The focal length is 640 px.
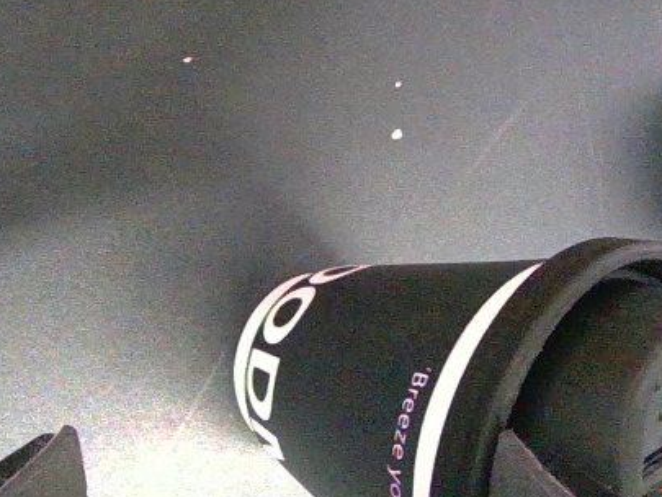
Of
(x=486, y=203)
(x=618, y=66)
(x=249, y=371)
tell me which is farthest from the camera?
(x=618, y=66)

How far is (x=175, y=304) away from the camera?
0.182 m

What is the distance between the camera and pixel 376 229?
223mm

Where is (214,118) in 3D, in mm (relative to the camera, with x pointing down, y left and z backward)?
(-38, 34, -186)

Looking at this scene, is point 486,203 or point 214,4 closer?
point 214,4

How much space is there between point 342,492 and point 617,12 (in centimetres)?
26.1

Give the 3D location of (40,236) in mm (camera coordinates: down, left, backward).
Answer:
(-3, 75, -160)

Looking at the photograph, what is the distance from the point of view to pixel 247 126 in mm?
193

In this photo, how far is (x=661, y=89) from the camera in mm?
321

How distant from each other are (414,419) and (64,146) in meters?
0.113

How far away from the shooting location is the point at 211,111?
18.6 centimetres

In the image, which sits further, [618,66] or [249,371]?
[618,66]

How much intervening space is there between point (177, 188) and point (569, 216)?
180 millimetres

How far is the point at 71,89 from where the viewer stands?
16.2cm

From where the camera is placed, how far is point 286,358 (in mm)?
158

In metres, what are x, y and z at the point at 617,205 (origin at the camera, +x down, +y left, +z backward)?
(-0.020, -0.132, -0.304)

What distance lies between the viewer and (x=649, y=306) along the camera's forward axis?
109 millimetres

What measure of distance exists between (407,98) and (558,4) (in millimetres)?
95

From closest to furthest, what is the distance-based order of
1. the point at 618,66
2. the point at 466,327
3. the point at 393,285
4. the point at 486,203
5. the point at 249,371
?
the point at 466,327 → the point at 393,285 → the point at 249,371 → the point at 486,203 → the point at 618,66

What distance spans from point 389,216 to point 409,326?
0.103 m

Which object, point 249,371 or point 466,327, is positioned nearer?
point 466,327

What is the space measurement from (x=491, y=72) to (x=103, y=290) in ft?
0.551

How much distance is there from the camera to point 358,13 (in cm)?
21.4
